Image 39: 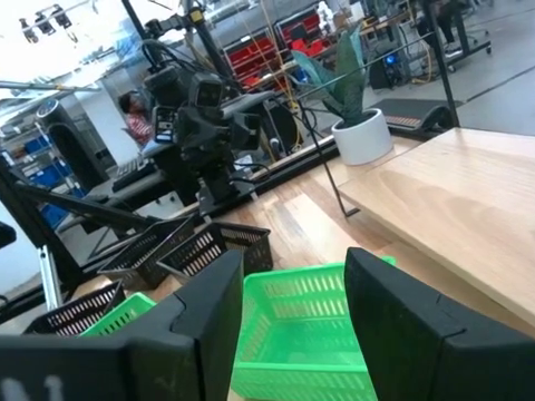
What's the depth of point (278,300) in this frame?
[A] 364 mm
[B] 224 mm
[A] 364 mm
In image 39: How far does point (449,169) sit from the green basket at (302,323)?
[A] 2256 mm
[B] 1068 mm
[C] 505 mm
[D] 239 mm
[D] 239 mm
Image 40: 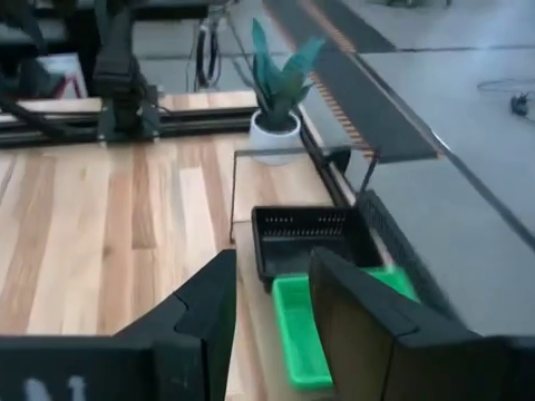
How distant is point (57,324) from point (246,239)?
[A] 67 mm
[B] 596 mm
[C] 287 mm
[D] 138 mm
[C] 287 mm
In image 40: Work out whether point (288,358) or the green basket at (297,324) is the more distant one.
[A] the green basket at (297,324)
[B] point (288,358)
[A] the green basket at (297,324)
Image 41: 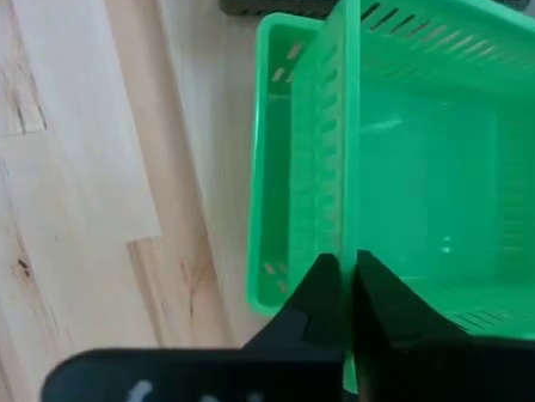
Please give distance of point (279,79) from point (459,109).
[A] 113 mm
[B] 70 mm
[A] 113 mm
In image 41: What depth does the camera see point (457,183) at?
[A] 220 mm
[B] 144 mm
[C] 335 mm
[A] 220 mm
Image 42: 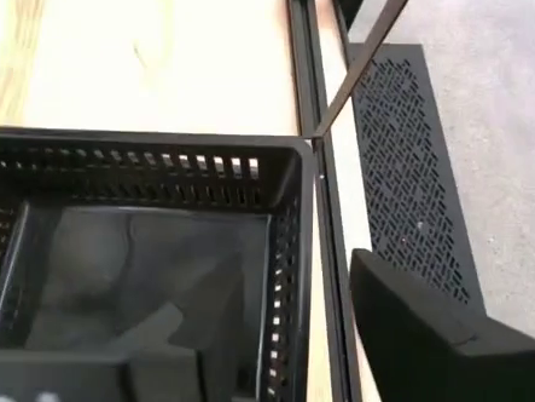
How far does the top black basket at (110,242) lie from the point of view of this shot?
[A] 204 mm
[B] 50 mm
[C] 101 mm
[A] 204 mm
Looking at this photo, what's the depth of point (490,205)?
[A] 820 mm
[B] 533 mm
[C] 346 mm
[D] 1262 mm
[D] 1262 mm
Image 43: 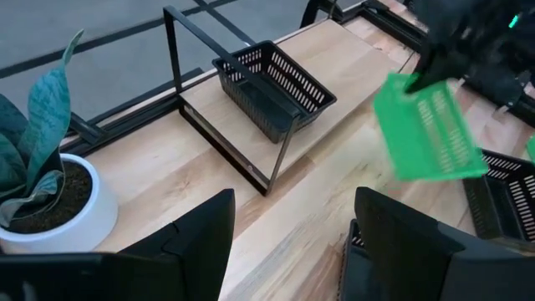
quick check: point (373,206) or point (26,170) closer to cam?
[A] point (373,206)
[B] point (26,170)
[A] point (373,206)
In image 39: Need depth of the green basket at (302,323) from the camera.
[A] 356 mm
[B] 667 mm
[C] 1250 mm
[A] 356 mm
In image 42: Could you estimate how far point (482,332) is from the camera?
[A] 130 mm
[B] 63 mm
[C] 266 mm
[B] 63 mm
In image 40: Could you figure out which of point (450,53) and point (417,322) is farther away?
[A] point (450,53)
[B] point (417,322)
[A] point (450,53)
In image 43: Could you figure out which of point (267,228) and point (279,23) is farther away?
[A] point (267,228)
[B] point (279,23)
[B] point (279,23)
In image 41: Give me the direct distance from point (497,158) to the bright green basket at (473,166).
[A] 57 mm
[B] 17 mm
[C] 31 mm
[B] 17 mm
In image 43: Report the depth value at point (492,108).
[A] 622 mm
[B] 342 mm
[A] 622 mm
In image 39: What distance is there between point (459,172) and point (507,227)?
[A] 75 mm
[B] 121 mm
[B] 121 mm
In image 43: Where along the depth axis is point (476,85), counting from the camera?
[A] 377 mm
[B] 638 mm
[B] 638 mm
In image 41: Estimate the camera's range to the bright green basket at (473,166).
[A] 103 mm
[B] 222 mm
[B] 222 mm
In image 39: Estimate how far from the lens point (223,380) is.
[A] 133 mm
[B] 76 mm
[B] 76 mm
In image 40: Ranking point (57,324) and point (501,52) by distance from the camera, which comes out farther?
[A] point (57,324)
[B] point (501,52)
[B] point (501,52)
